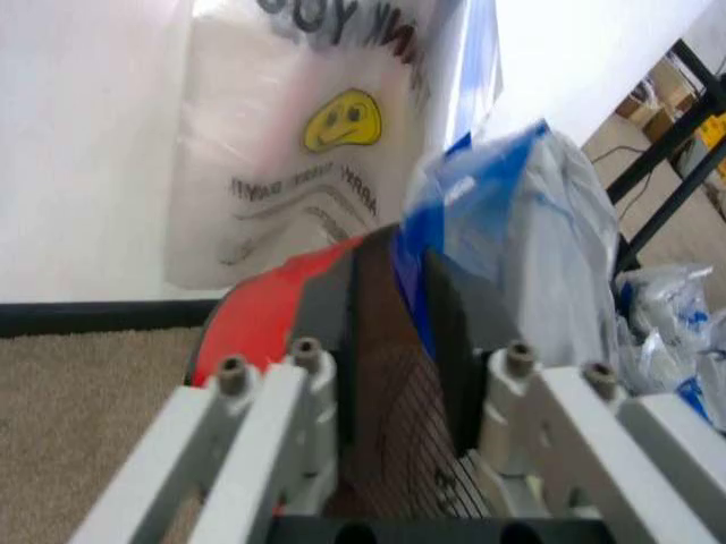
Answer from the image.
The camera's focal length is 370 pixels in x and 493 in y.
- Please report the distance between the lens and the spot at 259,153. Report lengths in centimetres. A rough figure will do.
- Depth: 35 cm.
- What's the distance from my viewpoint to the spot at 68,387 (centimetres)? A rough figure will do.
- It's 48 cm away.
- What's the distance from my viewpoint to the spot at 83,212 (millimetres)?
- The depth is 390 mm.
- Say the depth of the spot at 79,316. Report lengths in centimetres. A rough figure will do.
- It's about 49 cm away.
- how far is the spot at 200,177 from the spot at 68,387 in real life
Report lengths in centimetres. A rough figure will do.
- Roughly 32 cm in a straight line.
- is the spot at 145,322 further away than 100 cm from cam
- no
